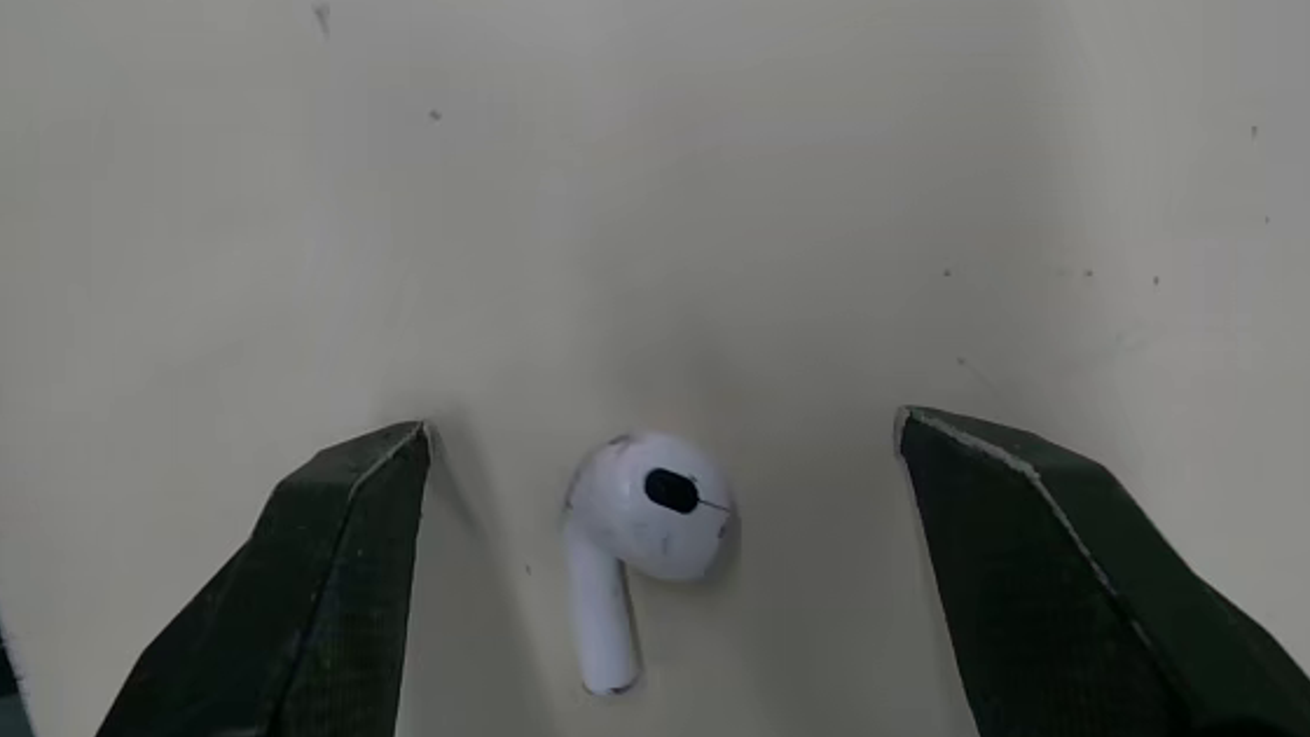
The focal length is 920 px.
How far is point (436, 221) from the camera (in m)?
0.101
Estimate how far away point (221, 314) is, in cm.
10.4
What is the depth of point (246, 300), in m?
0.103
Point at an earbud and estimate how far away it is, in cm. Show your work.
Pixel: (646, 501)
Edge pixels: (573, 626), (693, 445)
Size in pixels = √((693 − 573)² + (626 − 445)²) = 217 px
Real size ≈ 2.5 cm
Depth = focal length × real size ÷ size in pixels = 920 × 2.5 ÷ 217 = 10.6 cm
